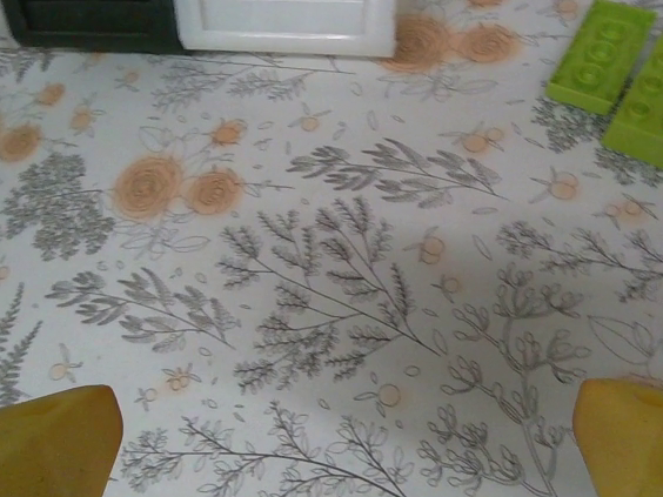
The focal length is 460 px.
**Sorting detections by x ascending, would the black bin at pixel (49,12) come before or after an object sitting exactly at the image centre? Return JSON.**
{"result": "before"}

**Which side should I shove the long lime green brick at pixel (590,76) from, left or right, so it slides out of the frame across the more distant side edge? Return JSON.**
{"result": "right"}

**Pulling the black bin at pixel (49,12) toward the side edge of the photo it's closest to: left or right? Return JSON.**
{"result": "left"}

